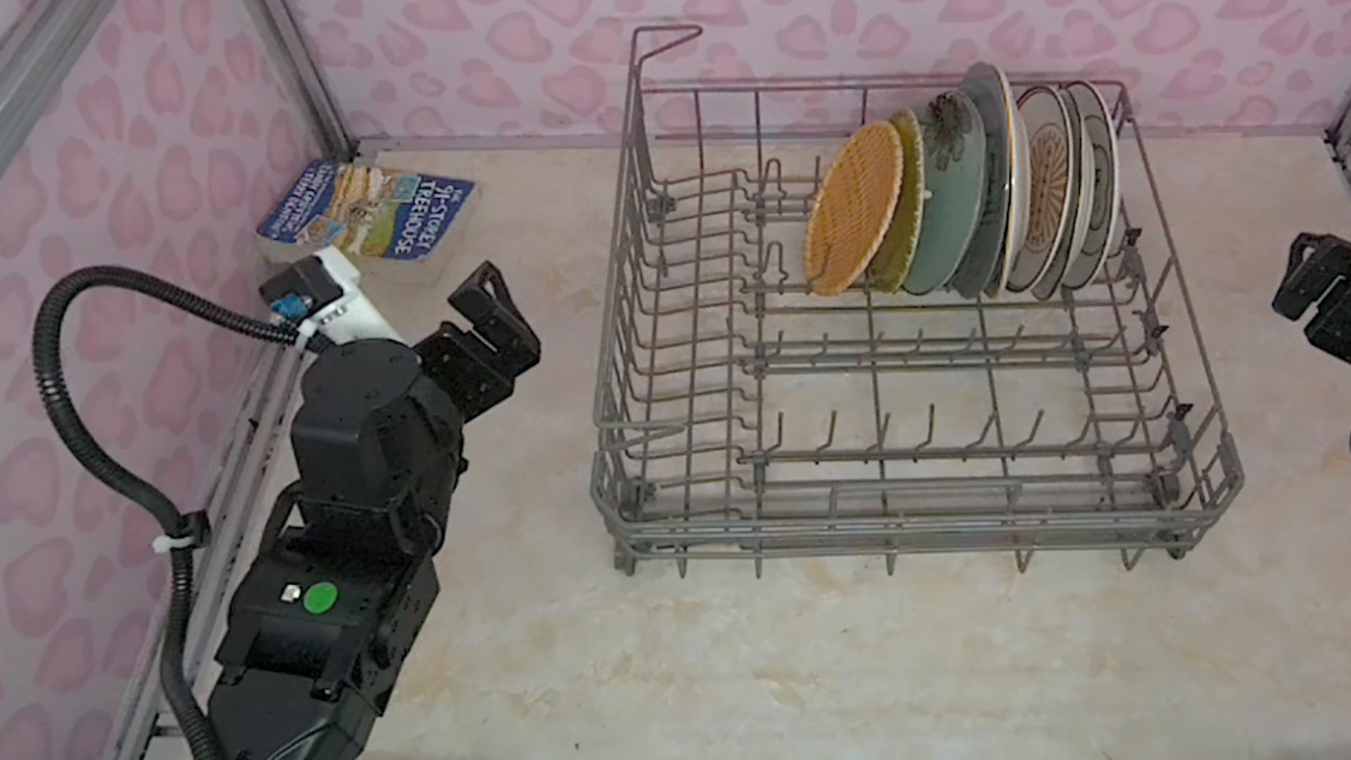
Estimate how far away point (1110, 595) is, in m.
0.892
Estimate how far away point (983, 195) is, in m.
0.919
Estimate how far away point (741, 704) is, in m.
0.839
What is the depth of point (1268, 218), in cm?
115.6
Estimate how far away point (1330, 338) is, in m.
0.709
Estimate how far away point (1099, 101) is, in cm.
94.3
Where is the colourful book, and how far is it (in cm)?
(366, 214), 113.1 cm
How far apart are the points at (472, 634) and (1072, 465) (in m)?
0.539
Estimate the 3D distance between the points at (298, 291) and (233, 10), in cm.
58.7
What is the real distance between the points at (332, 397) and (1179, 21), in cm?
95.6
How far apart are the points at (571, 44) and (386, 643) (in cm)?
77.0
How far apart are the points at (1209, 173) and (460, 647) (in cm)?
91.6
